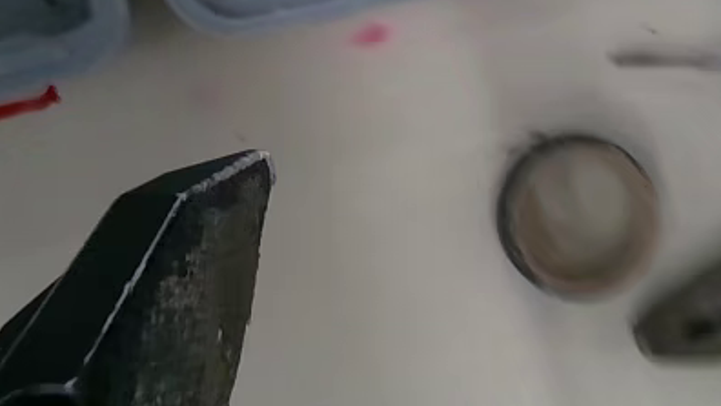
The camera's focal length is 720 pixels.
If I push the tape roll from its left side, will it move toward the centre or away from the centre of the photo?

away from the centre

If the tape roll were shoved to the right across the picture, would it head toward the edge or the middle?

the edge

